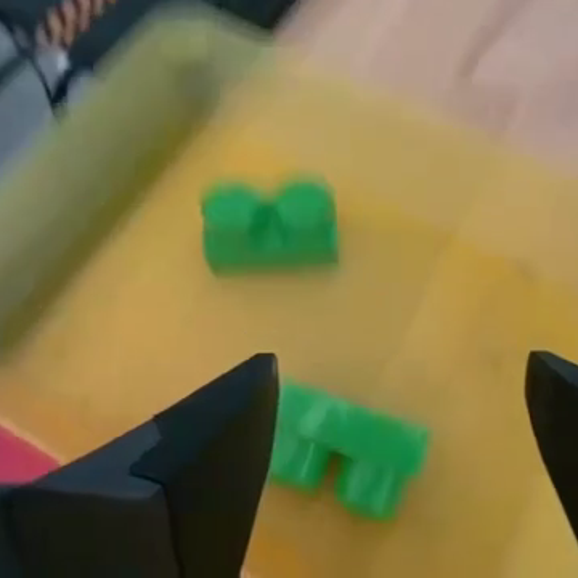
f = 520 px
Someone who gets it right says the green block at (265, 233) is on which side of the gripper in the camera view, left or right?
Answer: left
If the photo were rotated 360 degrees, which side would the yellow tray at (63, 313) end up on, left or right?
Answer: left
